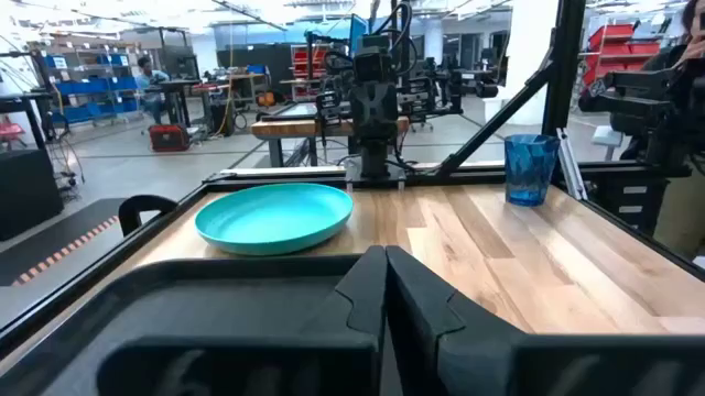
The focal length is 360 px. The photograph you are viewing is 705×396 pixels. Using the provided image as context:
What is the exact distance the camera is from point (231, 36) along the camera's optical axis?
5.28m

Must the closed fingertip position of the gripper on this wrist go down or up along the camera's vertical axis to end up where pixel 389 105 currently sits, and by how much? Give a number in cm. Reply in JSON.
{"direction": "up", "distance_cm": 17.7}

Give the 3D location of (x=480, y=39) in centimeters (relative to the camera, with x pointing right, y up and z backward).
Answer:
(170.6, 219.2, -479.7)

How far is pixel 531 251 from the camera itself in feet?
1.58

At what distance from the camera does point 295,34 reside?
5.39 metres

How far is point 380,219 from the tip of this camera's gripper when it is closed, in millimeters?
497

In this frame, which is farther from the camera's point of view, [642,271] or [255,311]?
[642,271]

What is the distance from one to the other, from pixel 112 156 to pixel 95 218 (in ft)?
7.38

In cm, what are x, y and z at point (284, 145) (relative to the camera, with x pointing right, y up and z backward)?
(-48.8, 38.5, -249.0)

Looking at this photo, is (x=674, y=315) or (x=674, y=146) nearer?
(x=674, y=315)

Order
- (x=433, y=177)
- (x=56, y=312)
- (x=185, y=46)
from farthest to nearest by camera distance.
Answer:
(x=185, y=46)
(x=433, y=177)
(x=56, y=312)

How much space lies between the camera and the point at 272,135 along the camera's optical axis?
5.685ft

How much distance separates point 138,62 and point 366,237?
6.08 metres

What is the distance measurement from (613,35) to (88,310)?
6.31m

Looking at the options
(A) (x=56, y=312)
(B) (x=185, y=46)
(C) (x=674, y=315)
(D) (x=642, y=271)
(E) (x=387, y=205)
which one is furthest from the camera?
(B) (x=185, y=46)

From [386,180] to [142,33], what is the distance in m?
5.96

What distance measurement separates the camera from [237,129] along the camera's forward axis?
5834 millimetres

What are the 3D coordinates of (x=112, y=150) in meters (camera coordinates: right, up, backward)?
(-3.523, 0.739, -5.151)

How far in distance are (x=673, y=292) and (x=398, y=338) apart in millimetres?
454

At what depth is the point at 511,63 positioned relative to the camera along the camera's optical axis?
462.7cm

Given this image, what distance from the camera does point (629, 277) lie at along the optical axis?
1.359ft

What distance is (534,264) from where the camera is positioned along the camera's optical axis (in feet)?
1.48

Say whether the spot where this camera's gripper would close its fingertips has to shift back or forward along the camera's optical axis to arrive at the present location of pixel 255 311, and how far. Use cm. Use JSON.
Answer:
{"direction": "forward", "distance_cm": 27.6}

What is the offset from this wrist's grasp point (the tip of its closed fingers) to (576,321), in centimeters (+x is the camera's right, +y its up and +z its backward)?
(20.9, -10.1, -24.0)

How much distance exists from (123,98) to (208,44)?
154.2 cm

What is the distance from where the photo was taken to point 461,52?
16.088 ft

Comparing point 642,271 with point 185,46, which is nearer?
point 642,271
